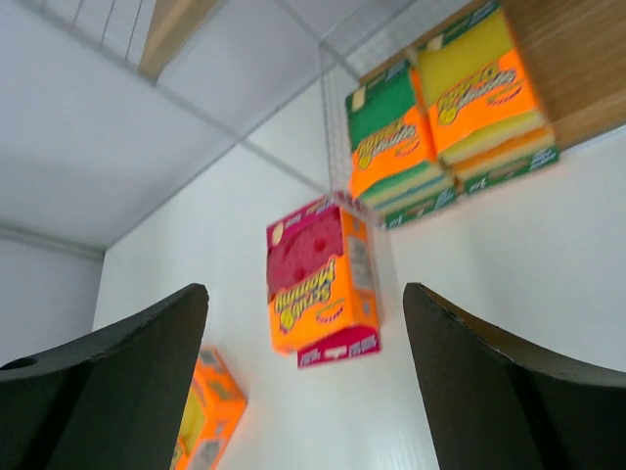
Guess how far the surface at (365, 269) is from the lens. Looks like 35.6 centimeters.
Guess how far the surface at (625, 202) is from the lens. Looks like 24.7 centimeters.
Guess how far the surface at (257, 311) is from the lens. Looks like 46.2 centimeters.
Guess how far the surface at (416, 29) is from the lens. Looks like 41.6 centimeters.
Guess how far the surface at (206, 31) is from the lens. Looks like 47.7 centimeters.
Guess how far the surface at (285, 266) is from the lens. Looks like 39.3 centimeters.
